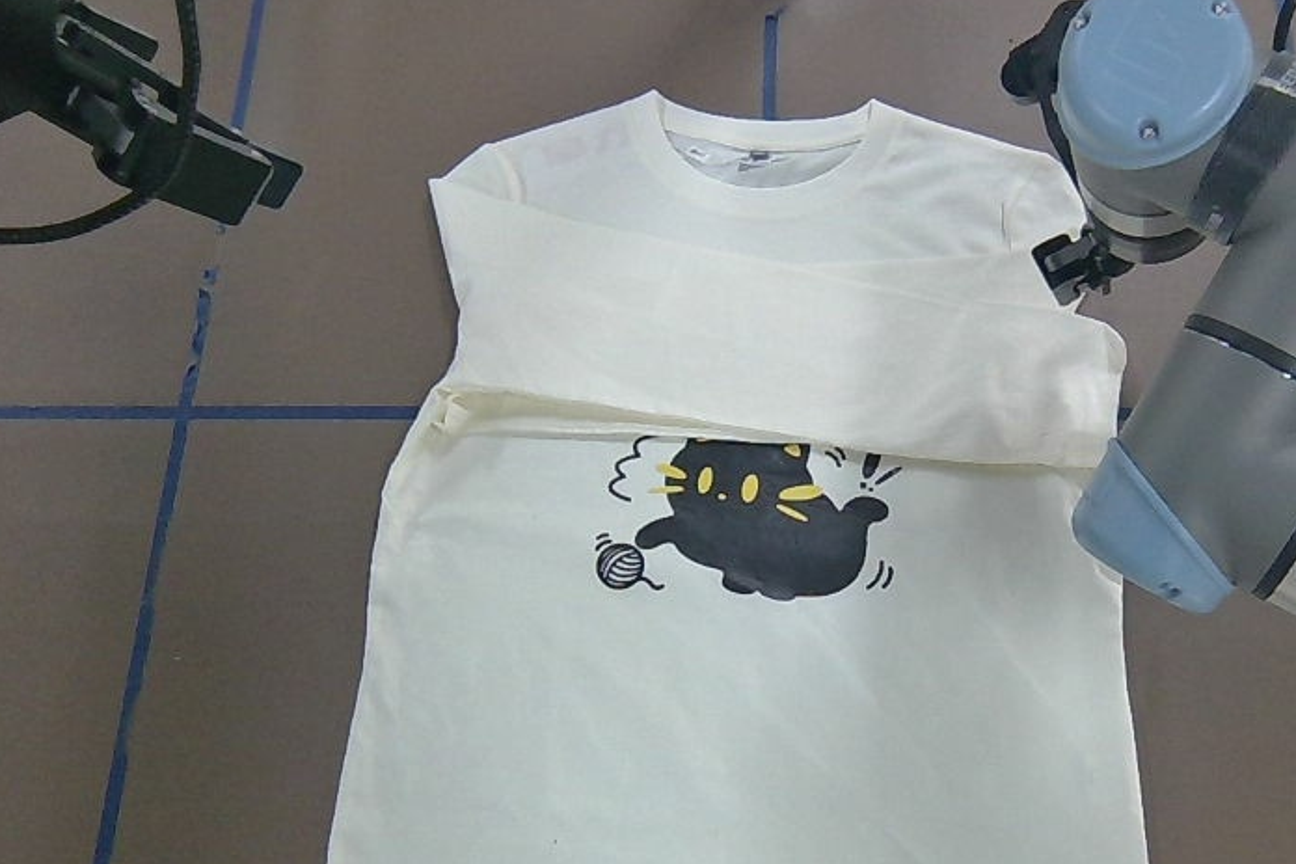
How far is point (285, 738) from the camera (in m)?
0.817
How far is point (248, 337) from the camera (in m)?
0.915
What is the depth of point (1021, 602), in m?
0.850
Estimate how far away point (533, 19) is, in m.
1.022
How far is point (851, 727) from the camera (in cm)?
82.1
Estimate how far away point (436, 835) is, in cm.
79.3
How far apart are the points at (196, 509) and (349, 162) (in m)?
0.291
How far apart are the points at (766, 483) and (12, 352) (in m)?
0.534
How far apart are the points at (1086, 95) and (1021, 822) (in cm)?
43.8
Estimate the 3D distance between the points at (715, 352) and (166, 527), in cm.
38.3
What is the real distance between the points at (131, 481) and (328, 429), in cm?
13.2
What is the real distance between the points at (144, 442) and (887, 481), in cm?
50.8
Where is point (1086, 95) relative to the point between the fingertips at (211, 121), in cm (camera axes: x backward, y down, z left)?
2.0, -0.3, -36.2
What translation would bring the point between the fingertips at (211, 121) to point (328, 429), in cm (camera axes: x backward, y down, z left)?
-34.7, 9.1, 7.7
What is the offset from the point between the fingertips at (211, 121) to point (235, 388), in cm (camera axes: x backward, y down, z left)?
-35.3, 6.2, 14.3
